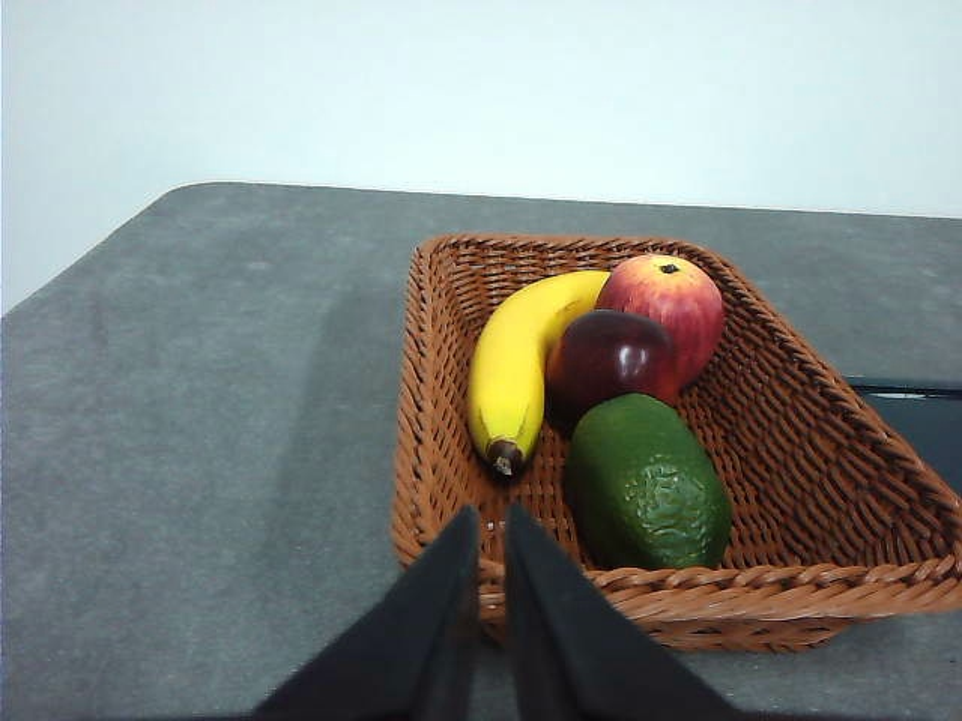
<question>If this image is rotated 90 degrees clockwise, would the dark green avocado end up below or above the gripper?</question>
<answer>below</answer>
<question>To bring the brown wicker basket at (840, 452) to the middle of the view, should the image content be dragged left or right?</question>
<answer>left</answer>
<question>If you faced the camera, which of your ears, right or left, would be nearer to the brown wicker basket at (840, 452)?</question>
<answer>left</answer>
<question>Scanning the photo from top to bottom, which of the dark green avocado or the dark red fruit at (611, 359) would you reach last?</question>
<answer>the dark green avocado</answer>
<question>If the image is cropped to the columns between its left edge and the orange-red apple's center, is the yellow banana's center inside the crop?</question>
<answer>yes</answer>
